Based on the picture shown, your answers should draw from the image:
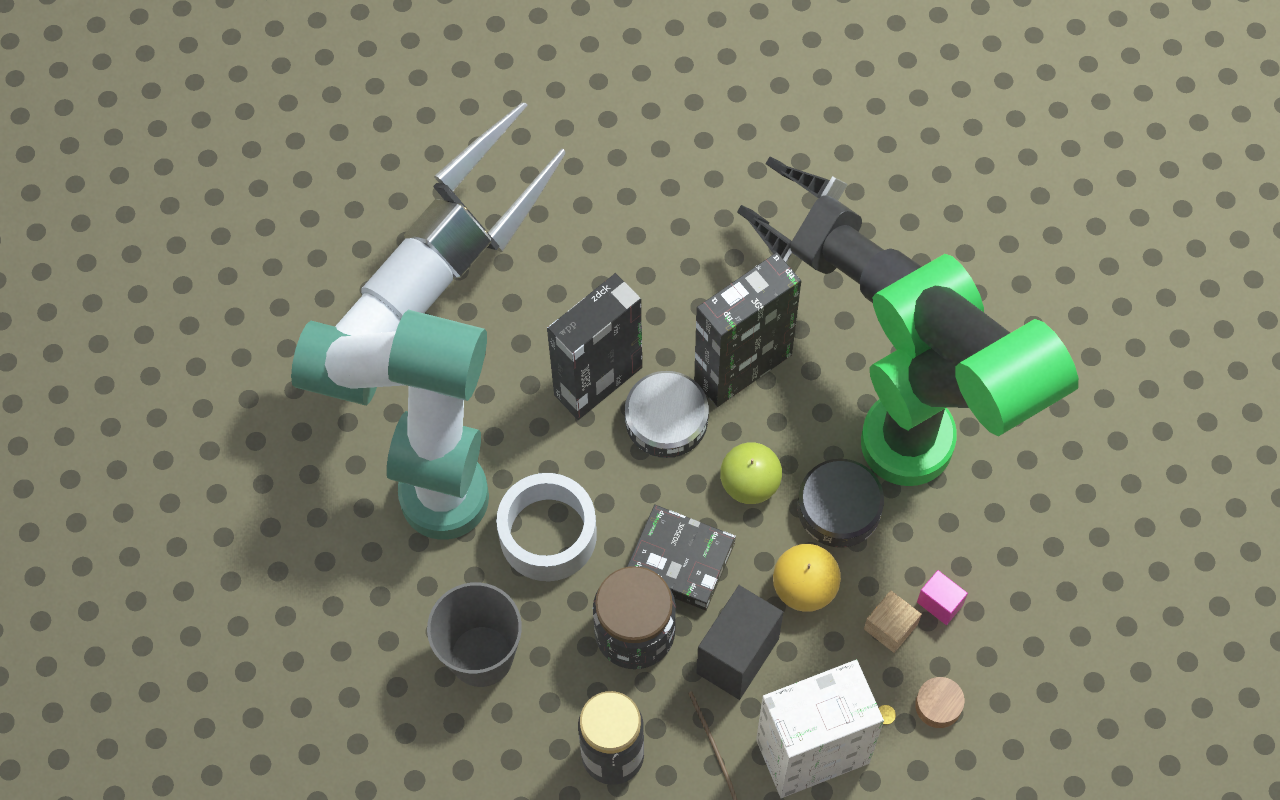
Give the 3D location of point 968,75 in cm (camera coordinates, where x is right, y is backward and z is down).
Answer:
(35.7, -261.0, -35.3)

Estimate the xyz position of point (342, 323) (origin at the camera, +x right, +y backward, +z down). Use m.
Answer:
(-0.293, -2.365, -0.075)

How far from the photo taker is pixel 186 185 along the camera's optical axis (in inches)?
101.08

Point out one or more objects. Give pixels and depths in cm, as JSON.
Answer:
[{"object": "jar", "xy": [634, 617], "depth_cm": 227.9}, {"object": "can", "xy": [840, 503], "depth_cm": 238.8}]

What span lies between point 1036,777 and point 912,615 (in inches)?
7.68

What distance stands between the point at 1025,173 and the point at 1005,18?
0.192 meters

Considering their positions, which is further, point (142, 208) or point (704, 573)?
point (142, 208)

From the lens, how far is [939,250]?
2531 millimetres

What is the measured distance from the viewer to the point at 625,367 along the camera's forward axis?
8.014 feet

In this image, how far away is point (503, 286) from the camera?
2.519 meters

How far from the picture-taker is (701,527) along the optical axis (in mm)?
2389

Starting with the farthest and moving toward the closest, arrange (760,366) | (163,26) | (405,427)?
(163,26), (760,366), (405,427)

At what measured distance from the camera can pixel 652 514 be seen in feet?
7.858

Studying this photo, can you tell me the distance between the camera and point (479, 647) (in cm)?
236.7

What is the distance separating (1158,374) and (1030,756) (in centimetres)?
43.0

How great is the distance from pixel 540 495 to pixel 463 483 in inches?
5.43

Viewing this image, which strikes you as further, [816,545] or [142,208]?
[142,208]

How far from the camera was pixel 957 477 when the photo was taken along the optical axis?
95.85 inches
